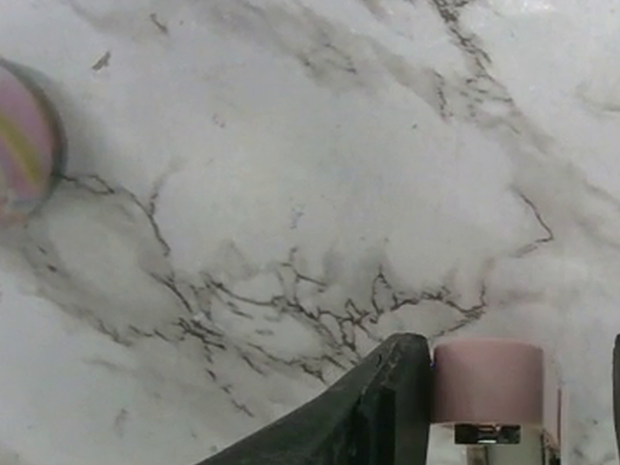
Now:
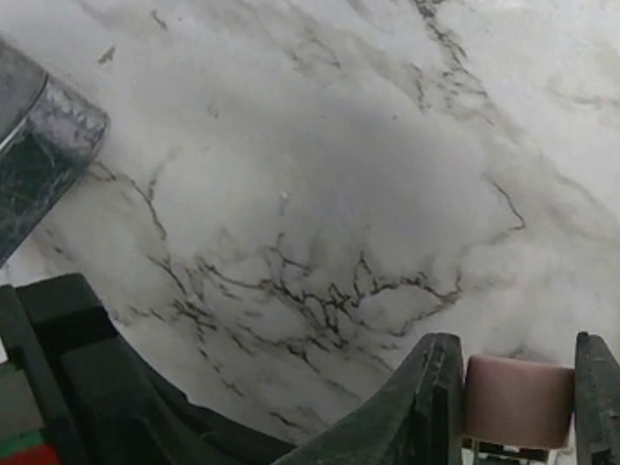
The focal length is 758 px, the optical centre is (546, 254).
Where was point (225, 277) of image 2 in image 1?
[234, 294]
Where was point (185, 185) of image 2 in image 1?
[189, 198]
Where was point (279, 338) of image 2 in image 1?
[293, 357]
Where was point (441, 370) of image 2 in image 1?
on the gripper
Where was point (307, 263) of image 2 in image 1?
[322, 279]
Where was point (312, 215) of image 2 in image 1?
[327, 228]
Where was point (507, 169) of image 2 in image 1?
[534, 179]
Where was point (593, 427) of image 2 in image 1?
on the gripper
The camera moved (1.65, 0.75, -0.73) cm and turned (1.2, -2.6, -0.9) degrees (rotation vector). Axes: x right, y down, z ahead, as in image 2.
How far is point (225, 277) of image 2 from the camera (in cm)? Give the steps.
Match in image 1: (234, 294)
Lens distortion: small
With the camera's turn undone = (234, 294) rotated by (-1.2, 2.6, 0.9) degrees = (272, 305)
Shift in x = 272 - 225 = 47 px
Pixels from centre = 272 - 546 = -274 px
Depth = (focal length * move right - pixels from centre * move ahead) / shift = (758 * 1.65 - (-274) * (-0.73)) / 47 = (1250.7 - 200.02) / 47 = 1050.68 / 47 = 22.4 cm
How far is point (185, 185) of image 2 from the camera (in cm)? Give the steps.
Match in image 1: (189, 198)
Lens distortion: small
With the camera's turn undone = (189, 198) rotated by (-1.2, 2.6, 0.9) degrees = (231, 210)
Shift in x = 231 - 185 = 46 px
Pixels from centre = 231 - 546 = -315 px
Depth = (focal length * move right - pixels from centre * move ahead) / shift = (758 * 1.65 - (-315) * (-0.73)) / 46 = (1250.7 - 229.95) / 46 = 1020.75 / 46 = 22.2 cm
